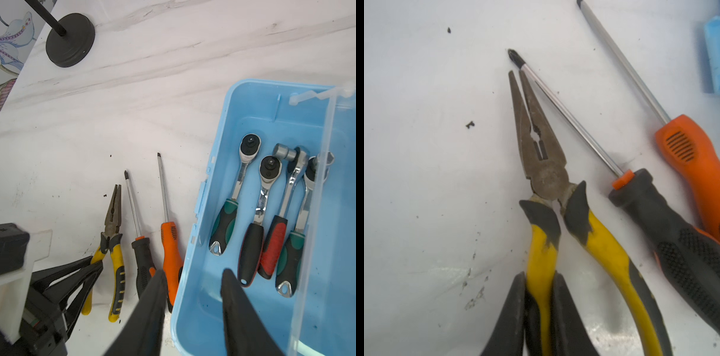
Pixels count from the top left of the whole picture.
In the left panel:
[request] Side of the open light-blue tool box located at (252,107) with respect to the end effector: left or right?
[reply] right
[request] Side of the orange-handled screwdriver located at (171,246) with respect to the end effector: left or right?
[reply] left
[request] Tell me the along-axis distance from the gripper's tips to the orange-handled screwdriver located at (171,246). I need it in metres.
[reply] 0.126 metres
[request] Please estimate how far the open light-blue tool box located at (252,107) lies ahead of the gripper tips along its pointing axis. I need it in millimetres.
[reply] 204 millimetres
